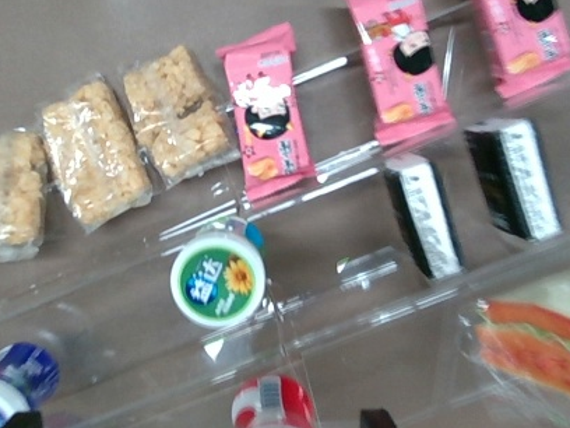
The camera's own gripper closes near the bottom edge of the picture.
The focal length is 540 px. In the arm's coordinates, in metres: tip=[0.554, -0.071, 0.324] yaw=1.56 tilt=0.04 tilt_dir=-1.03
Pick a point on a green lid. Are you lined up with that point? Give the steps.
Green lid: at (218, 281)
Going straight down, the gripper lands at: (235, 280)
Offset right in the image ≈ -0.010 m
Offset up in the image ≈ 0.000 m
Image right, in the arm's axes = (cos(yaw), sin(yaw)) = (cos(1.56), sin(1.56)) = (0.011, 1.000)
Image up, in the arm's axes = (-sin(yaw), cos(yaw)) = (-1.000, 0.011)
Move = offset right × image right + offset up × image up = -0.010 × (0.011, 1.000) + 0.000 × (-1.000, 0.011) = (0.000, -0.010) m
New position = tip + move = (0.554, -0.071) + (0.000, -0.010) = (0.554, -0.081) m
Length of the move = √(0.000² + (-0.010)²) = 0.010 m
Lined up (within 0.02 m)? 0.010 < 0.02, so yes
